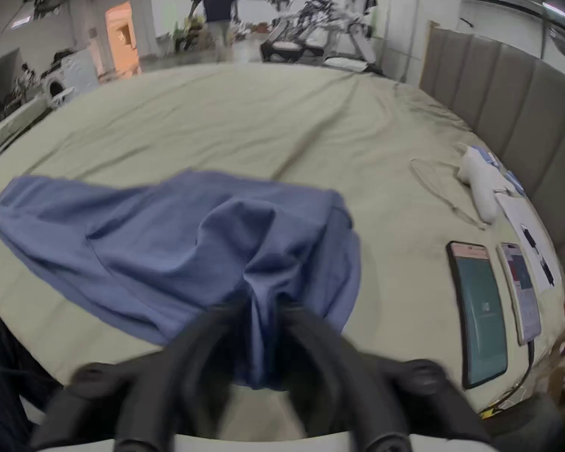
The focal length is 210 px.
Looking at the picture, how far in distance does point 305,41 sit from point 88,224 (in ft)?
17.20

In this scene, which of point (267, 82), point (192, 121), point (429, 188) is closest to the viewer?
point (429, 188)

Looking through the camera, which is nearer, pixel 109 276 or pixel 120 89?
pixel 109 276

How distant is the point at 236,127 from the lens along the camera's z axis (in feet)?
1.08

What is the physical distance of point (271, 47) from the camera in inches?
107.22

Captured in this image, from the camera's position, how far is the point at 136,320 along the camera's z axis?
0.12 m

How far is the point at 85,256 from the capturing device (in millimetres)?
130

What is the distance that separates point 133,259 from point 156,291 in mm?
31

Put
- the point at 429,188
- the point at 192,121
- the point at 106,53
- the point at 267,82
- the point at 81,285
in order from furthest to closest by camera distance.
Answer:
the point at 106,53
the point at 267,82
the point at 192,121
the point at 429,188
the point at 81,285

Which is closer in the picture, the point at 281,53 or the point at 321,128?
the point at 321,128

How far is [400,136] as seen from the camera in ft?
1.19

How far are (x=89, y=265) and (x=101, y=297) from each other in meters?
0.04

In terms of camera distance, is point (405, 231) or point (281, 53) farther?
point (281, 53)

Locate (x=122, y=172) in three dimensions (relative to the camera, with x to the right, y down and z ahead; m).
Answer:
(-0.231, -0.074, 0.242)

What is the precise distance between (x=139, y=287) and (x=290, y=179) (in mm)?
200

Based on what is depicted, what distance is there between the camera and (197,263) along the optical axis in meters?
0.13

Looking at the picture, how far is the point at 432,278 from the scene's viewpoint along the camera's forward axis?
0.18 metres

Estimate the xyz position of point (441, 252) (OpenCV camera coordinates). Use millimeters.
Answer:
(187, 34, 205)

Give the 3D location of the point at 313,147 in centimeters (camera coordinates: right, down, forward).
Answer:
(4.8, -11.6, 30.4)

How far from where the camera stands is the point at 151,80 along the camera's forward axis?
621 mm

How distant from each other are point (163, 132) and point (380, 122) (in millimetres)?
441

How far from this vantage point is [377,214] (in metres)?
0.23

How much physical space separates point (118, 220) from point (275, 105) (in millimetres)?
383
